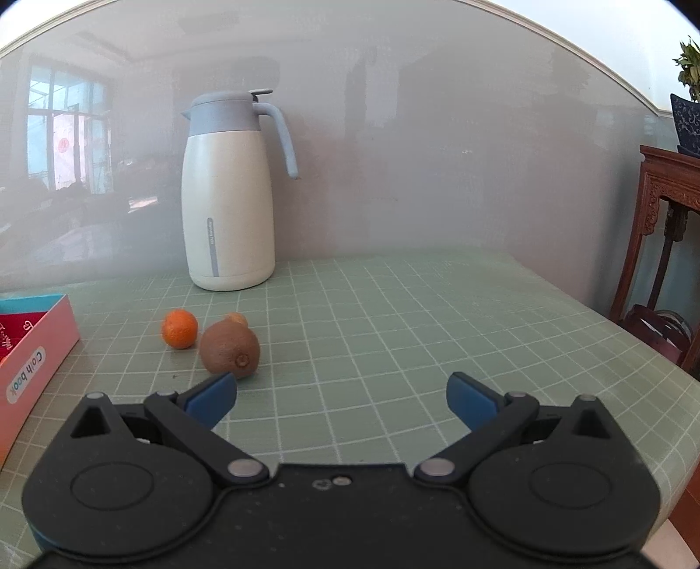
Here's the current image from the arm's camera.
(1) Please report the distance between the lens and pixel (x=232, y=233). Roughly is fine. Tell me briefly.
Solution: The distance between the lens and pixel (x=232, y=233) is 38 cm.
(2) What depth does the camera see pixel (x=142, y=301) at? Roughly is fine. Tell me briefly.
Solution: The distance between the lens and pixel (x=142, y=301) is 37 cm.
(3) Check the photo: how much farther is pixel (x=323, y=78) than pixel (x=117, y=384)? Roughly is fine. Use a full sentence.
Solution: Along the viewing axis, pixel (x=323, y=78) lies beyond pixel (x=117, y=384) by 20 cm.
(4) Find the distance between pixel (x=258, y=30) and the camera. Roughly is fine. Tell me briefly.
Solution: Pixel (x=258, y=30) lies at roughly 37 cm from the camera.
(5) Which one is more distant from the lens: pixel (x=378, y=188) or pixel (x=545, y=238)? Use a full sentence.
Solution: Of pixel (x=378, y=188) and pixel (x=545, y=238), the more distant from the viewpoint is pixel (x=545, y=238).
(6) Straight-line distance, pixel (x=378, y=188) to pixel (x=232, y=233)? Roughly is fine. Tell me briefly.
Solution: distance from pixel (x=378, y=188) to pixel (x=232, y=233) is roughly 26 cm
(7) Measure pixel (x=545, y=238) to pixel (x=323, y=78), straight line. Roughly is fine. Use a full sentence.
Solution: The actual distance between pixel (x=545, y=238) and pixel (x=323, y=78) is close to 58 cm.
